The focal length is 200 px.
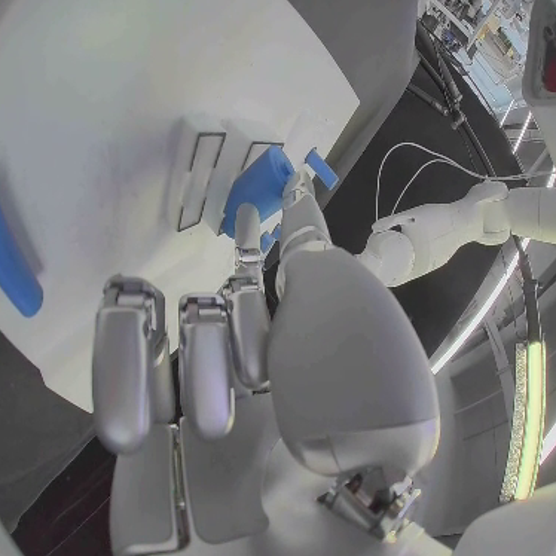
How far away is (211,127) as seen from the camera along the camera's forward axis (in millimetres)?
85

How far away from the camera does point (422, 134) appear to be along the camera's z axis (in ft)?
1.646

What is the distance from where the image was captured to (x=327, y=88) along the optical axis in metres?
0.150

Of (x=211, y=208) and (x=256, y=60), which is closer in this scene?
(x=256, y=60)

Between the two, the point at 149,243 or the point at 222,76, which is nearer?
the point at 222,76

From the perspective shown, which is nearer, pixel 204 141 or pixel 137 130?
pixel 137 130

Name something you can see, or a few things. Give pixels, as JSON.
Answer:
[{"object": "block", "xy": [253, 191]}, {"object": "blue bar", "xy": [0, 246]}, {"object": "board", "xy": [112, 82]}]

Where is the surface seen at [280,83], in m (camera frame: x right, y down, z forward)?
(0.001, -0.100, 0.105)

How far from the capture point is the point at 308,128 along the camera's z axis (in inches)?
6.99

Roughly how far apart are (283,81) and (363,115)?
29.7 centimetres

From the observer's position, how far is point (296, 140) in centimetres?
17.7

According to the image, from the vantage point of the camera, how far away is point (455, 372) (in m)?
2.168

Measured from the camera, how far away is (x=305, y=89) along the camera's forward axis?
0.129 meters

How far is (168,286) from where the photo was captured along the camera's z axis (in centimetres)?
16.6

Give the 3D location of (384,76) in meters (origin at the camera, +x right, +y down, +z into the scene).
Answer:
(0.176, -0.269, 0.239)

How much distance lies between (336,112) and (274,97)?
5.27 inches

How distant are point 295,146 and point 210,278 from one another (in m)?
0.158

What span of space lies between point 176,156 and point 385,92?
451mm
